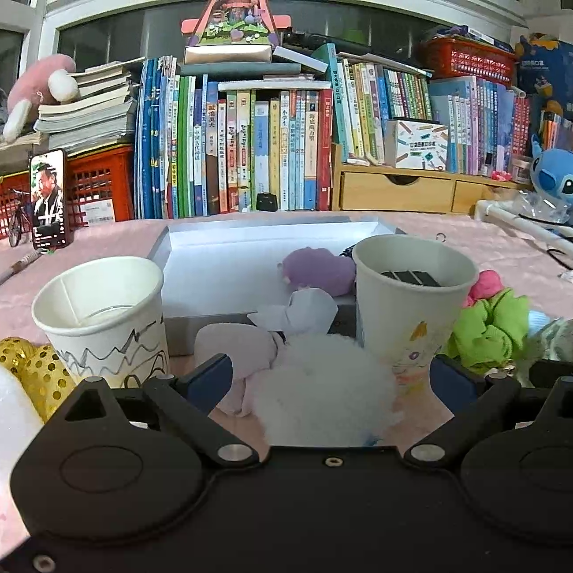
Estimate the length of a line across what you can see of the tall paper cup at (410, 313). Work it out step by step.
Real size: about 6.1 cm
Opposite edges: (356, 286), (450, 333)
Apparent size = sqrt((450 - 356)^2 + (333 - 286)^2) = 105 px
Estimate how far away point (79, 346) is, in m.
0.108
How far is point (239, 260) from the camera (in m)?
0.369
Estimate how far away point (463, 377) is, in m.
0.104
